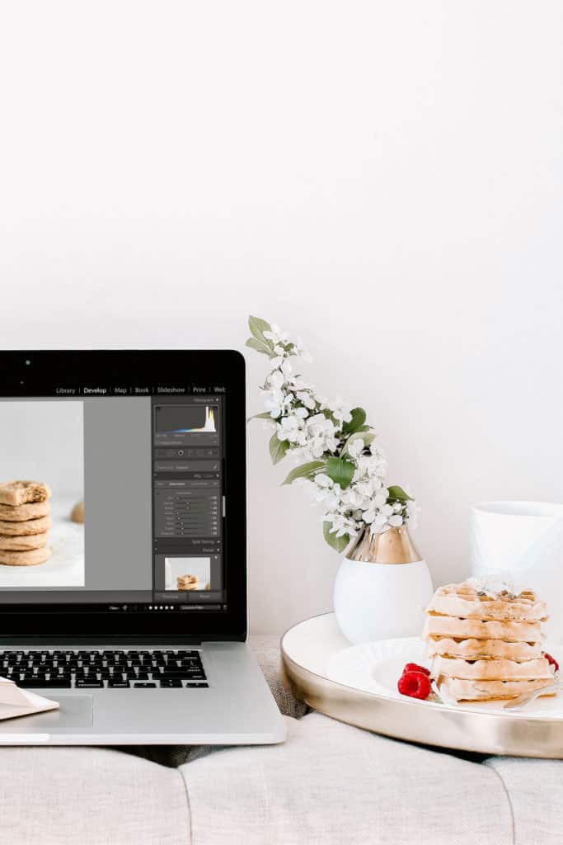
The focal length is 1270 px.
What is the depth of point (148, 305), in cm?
110.8
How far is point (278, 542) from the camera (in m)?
1.128
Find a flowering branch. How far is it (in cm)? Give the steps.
Position in the image: (326, 446)
Opposite edges: (248, 320), (380, 531)
Size in pixels = √((380 − 248)² + (531 − 320)²) = 249 px
Actual size ≈ 20.0 cm
Distance = focal length × actual size / size in pixels = 1270 × 20.0 / 249 = 102.0 cm
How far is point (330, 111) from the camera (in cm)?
111.3
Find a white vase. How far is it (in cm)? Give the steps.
Position in the image: (382, 588)
Opposite edges: (367, 641), (401, 526)
Size in pixels = √((401 − 367)² + (641 − 526)²) = 120 px
Actual size ≈ 9.5 cm
Distance = focal length × actual size / size in pixels = 1270 × 9.5 / 120 = 100.5 cm
